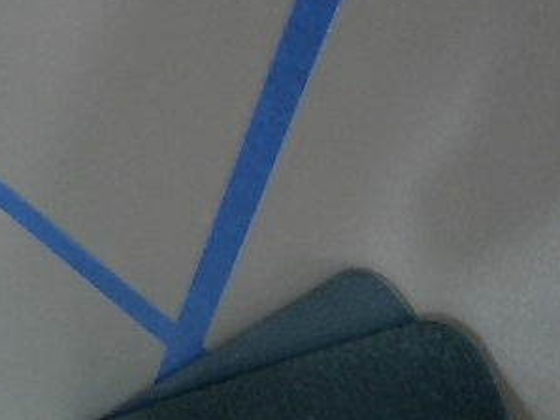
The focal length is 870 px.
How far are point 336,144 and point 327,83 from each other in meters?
0.01

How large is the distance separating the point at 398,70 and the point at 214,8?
0.05 meters

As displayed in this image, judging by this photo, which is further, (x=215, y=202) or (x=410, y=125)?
(x=215, y=202)

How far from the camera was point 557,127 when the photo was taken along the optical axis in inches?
6.67

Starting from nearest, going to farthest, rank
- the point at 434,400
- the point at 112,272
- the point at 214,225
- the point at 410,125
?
the point at 410,125 → the point at 434,400 → the point at 214,225 → the point at 112,272

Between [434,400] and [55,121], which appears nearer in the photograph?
[434,400]

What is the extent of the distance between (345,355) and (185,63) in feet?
0.27

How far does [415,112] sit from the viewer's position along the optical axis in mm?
184

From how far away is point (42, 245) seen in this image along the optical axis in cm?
27.6

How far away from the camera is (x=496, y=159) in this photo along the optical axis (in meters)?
0.18

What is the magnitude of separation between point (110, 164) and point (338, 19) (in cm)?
8.9

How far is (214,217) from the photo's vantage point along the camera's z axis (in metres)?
0.23

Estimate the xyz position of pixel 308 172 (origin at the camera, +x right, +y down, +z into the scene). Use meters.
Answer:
(0.007, -0.009, 0.206)

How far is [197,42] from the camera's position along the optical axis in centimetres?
20.9

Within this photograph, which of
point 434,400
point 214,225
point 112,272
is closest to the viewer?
point 434,400

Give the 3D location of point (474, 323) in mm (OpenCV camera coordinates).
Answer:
(43, 25, 198)

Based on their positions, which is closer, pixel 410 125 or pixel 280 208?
pixel 410 125

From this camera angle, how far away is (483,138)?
0.18m

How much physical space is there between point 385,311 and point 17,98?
0.13 metres

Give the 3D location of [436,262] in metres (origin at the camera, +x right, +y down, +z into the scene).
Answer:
(0.035, 0.012, 0.197)

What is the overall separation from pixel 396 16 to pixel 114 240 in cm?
11.7

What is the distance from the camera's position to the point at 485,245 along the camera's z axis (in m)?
0.19

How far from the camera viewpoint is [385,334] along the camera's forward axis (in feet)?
0.68
